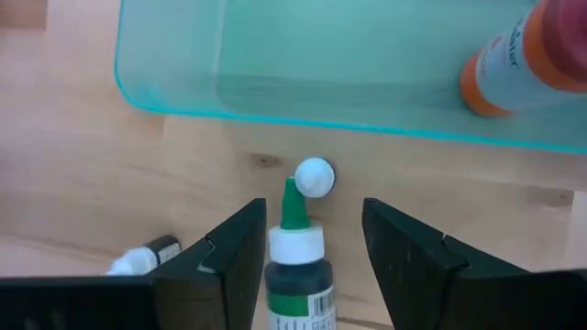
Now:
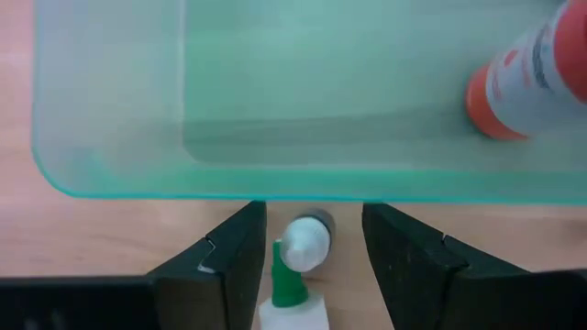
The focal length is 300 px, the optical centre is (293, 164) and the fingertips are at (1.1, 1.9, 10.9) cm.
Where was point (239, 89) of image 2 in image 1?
[268, 50]
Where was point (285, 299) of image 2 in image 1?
[291, 224]
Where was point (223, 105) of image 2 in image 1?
[253, 62]
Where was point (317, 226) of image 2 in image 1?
[326, 163]
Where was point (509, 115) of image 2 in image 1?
[491, 89]
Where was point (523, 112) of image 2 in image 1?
[500, 86]
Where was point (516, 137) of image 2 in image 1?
[499, 113]
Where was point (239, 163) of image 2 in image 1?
[262, 112]
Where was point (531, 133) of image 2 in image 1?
[512, 109]
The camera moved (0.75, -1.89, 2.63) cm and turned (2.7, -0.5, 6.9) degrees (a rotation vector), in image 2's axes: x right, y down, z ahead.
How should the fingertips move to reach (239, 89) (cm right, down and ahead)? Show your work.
Match in image 1: (268, 50)
Lens distortion: small
Without the rotation = (268, 50) rotated by (-2.7, 0.5, -6.9) degrees = (259, 70)
Disparity in x = 259 - 239 = 20 px
Pixels from centre = 259 - 293 = -34 px
Depth = (focal length * move right - pixels from centre * move ahead) / disparity = (300 * 0.75 - (-34) * 2.63) / 20 = (225 - (-89.42)) / 20 = 314.42 / 20 = 15.7 cm
Right of the camera = (x - centre x) * depth / focal length = (239 - 293) * 15.7 / 300 = -2.8 cm
Down from the camera = (y - centre y) * depth / focal length = (89 - 164) * 15.7 / 300 = -3.9 cm
From the fingertips = (right, down, depth) - fingertips = (-2.8, -3.9, 15.7) - (1.1, 1.9, 10.9) = (-3.9, -5.8, 4.8) cm
Would the fingertips close on that exact spot? no
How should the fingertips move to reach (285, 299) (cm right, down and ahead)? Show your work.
Match in image 1: (291, 224)
Lens distortion: small
Without the rotation = (291, 224) rotated by (-2.7, 0.5, -6.9) degrees = (302, 238)
Disparity in y = 238 - 299 = -61 px
Pixels from centre = 238 - 164 = 74 px
Depth = (focal length * move down - pixels from centre * move ahead) / disparity = (300 * (-1.89) - 74 * 2.63) / (-61) = (-567 - 194.62) / (-61) = -761.62 / (-61) = 12.5 cm
Right of the camera = (x - centre x) * depth / focal length = (285 - 293) * 12.5 / 300 = -0.3 cm
Down from the camera = (y - centre y) * depth / focal length = (299 - 164) * 12.5 / 300 = 5.6 cm
From the fingertips = (right, down, depth) - fingertips = (-0.3, 5.6, 12.5) - (1.1, 1.9, 10.9) = (-1.4, 3.7, 1.6) cm
Would the fingertips close on that exact spot? no
